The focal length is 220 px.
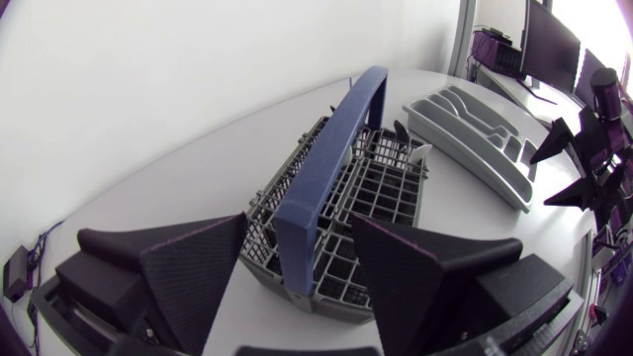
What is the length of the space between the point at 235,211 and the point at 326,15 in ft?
1.806

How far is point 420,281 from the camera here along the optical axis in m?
0.048

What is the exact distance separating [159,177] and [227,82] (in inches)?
10.43

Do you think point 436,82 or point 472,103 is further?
point 436,82

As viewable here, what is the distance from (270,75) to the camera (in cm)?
54.3

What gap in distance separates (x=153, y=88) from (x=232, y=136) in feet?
0.701

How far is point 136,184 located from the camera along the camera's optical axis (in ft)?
1.269

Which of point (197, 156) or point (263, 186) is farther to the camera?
point (197, 156)

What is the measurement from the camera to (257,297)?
0.789 ft

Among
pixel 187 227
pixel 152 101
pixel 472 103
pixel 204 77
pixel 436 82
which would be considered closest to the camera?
pixel 187 227

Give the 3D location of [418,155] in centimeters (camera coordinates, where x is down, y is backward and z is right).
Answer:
(-0.6, -23.4, 12.7)

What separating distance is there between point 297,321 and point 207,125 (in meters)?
0.464

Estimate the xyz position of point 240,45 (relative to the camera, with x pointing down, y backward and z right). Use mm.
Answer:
(-262, -447, -151)

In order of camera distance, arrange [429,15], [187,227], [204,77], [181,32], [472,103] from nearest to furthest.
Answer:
[187,227] → [181,32] → [204,77] → [472,103] → [429,15]

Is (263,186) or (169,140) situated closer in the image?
(263,186)

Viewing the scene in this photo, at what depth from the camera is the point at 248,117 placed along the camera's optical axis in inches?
21.32

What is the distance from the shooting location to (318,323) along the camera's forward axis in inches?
8.43

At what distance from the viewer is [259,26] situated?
17.46 inches

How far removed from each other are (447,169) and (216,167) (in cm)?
45.7

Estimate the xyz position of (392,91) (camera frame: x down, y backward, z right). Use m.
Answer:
(-0.212, -0.624, 0.257)

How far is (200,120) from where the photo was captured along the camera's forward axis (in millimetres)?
485

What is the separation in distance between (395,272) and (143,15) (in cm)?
50.1

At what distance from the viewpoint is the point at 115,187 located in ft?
1.248
